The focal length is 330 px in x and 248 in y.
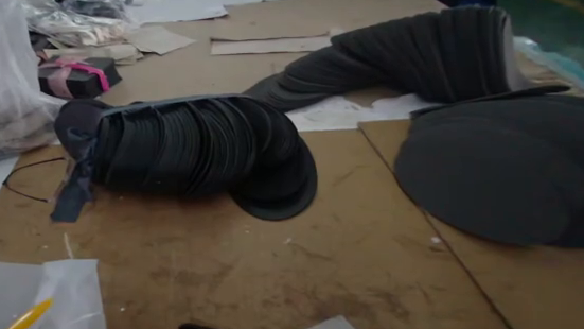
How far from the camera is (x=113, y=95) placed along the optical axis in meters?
0.775

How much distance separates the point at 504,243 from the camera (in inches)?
21.11

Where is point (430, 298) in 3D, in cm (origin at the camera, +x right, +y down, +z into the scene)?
(16.7, 22.5, 46.5)

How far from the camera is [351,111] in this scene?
0.789 metres

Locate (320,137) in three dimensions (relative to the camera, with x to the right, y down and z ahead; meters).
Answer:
(0.047, -0.070, 0.703)

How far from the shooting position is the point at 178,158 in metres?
0.455

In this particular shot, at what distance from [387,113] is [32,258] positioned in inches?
30.16

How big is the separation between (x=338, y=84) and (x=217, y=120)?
0.402m

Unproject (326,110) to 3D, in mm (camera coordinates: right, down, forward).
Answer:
(66, -157, 788)

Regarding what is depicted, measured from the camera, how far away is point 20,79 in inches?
19.73

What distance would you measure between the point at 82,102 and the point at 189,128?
24.7 cm

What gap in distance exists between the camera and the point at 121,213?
50.2cm

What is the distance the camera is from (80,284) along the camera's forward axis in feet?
1.258

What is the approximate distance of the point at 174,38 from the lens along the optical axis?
3.429 feet

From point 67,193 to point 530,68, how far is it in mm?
1121

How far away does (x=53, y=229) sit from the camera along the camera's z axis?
457 millimetres

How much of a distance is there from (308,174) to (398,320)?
0.286 metres
